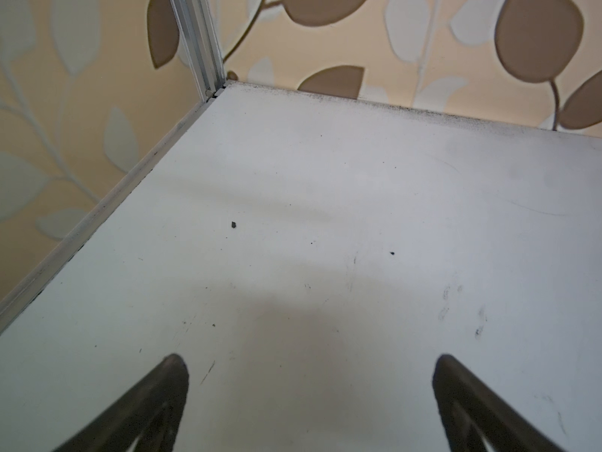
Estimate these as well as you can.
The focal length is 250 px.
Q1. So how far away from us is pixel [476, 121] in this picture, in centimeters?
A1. 32.4

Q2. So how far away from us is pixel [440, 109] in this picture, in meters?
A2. 0.363

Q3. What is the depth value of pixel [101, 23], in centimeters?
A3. 27.0

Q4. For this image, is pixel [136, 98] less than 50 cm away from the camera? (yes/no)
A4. Yes

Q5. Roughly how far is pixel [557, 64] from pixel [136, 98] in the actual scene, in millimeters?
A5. 516

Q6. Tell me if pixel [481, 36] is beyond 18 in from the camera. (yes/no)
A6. No

